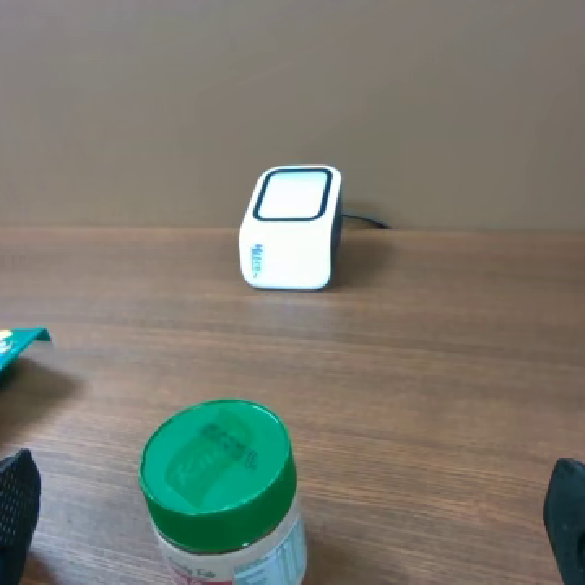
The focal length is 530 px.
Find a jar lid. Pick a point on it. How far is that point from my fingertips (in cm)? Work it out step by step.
Where the fingertips would meet: pixel (291, 484), depth ≈ 9.5 cm
Jar lid: pixel (216, 472), depth ≈ 21.4 cm
Forward = object depth − fingertip depth = 21.4 − 9.5 = 11.9 cm
Right of the fingertips ≈ -3.1 cm
Down from the fingertips ≈ 3.9 cm
Total distance = √(forward² + right² + down²) = √(11.9² + (-3.1)² + 3.9²) = 12.9 cm
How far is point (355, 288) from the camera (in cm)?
51.6
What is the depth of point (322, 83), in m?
0.570
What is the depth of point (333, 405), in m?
0.371
